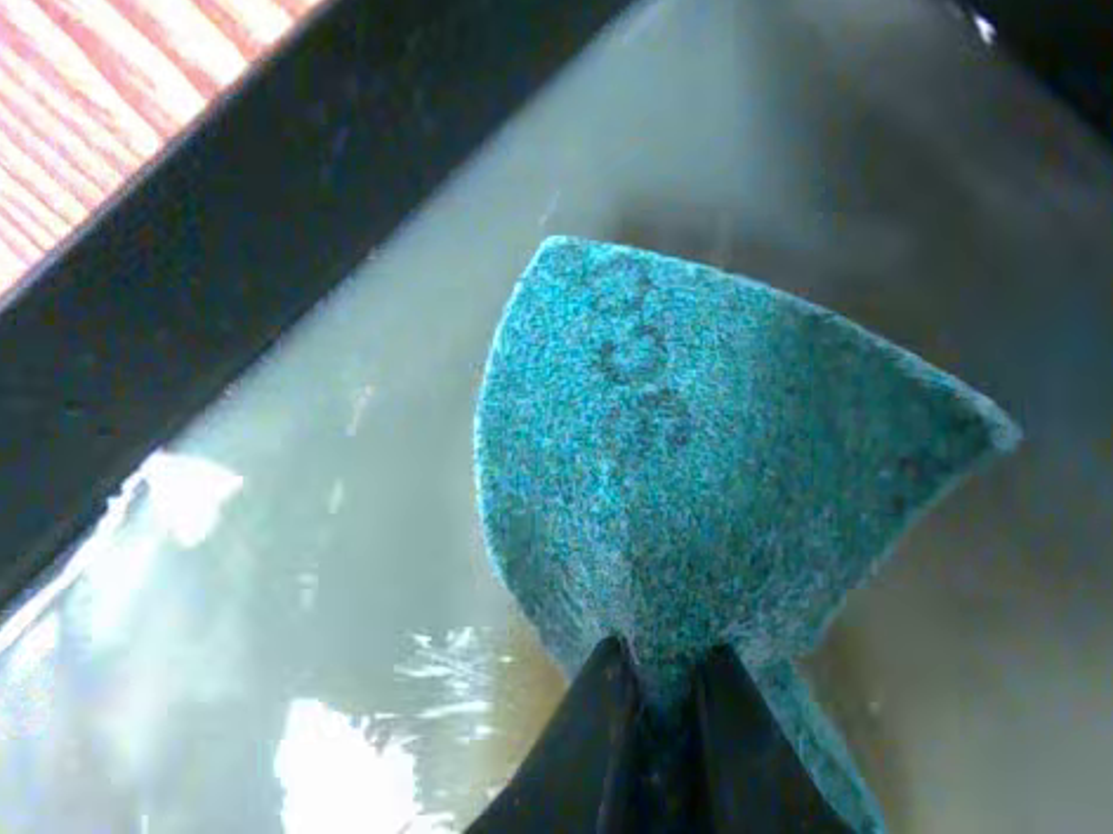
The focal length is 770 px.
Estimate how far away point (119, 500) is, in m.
0.112
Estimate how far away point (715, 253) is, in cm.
12.3
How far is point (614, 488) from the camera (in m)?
0.094
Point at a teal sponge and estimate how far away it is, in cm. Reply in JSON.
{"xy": [706, 458], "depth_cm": 9.4}
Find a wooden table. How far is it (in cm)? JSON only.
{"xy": [45, 128], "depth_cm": 12.0}
